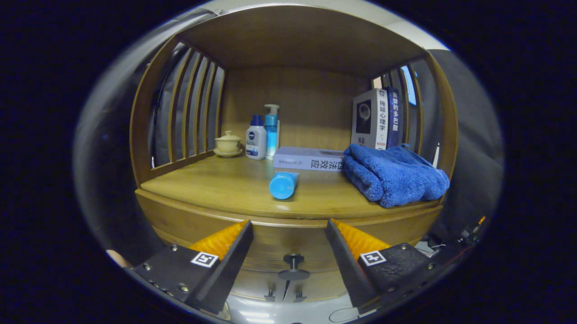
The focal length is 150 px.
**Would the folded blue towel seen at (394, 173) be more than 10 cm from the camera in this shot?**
Yep

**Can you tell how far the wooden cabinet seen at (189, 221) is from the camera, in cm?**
Approximately 14.4 cm.

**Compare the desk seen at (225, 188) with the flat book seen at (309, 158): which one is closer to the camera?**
Closer: the desk

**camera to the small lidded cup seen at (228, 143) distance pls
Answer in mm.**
About 383 mm.

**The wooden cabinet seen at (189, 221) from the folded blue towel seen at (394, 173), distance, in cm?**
Straight line: 27.5 cm.

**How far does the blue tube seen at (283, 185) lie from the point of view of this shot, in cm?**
About 17.7 cm from the camera.

